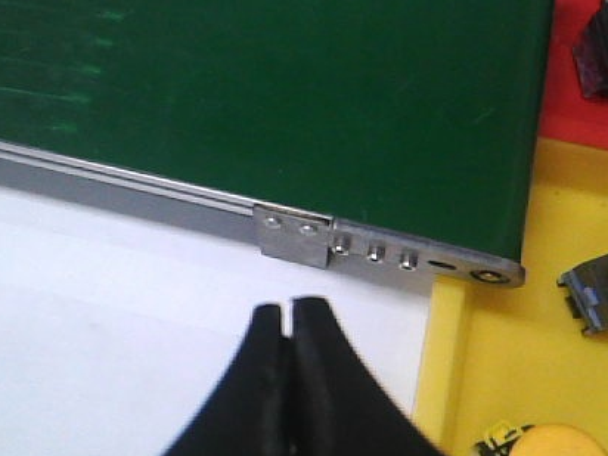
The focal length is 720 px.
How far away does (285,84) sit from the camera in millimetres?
320

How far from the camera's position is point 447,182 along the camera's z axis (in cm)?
30.6

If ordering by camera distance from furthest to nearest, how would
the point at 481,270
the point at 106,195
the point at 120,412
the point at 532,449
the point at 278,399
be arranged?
the point at 106,195 > the point at 120,412 > the point at 481,270 > the point at 532,449 > the point at 278,399

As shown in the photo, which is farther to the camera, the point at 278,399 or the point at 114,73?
the point at 114,73

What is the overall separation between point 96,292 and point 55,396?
0.050 m

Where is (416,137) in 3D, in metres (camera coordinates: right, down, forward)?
(0.049, -0.039, 0.312)

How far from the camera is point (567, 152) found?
1.173 feet

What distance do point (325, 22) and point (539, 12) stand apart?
98mm

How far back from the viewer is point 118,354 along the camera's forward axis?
35.4 centimetres

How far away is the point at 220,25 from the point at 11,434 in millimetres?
211

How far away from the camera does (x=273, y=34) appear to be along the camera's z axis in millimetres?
327

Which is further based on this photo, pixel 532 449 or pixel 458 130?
pixel 458 130

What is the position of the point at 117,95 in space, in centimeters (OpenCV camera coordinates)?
(-8.3, -5.9, 31.8)

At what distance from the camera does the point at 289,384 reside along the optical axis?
92 millimetres

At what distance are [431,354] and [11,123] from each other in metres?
0.209

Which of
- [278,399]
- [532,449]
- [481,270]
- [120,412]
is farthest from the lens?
[120,412]

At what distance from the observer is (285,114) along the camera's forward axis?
1.035 ft

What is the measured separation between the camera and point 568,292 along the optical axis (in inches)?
14.23

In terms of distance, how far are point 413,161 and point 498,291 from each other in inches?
3.64

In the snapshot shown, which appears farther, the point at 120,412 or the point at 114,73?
the point at 120,412

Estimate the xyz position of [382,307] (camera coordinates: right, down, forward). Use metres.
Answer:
(0.039, 0.039, 0.363)

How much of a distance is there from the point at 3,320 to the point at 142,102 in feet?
0.433

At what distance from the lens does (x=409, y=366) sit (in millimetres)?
355
